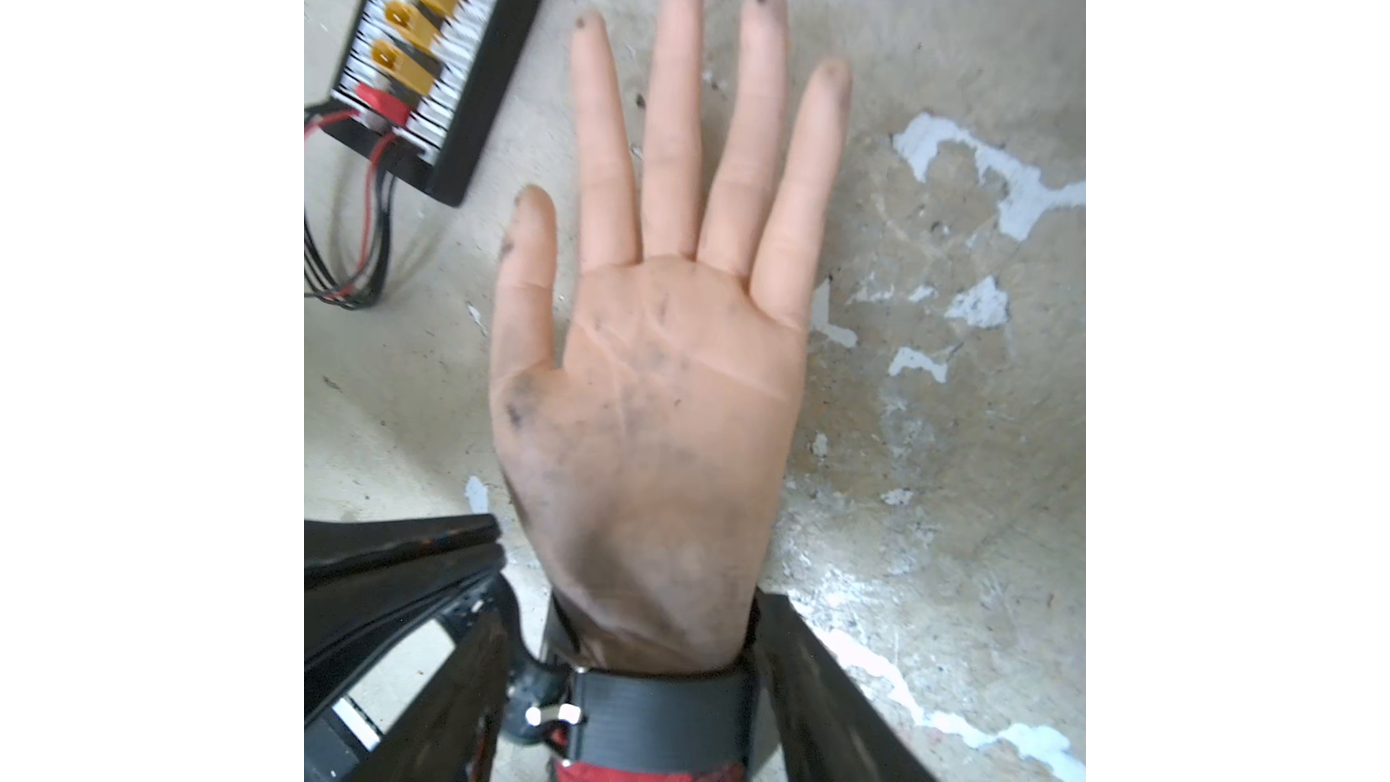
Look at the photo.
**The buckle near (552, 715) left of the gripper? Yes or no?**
Yes.

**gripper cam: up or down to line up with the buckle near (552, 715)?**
Down.

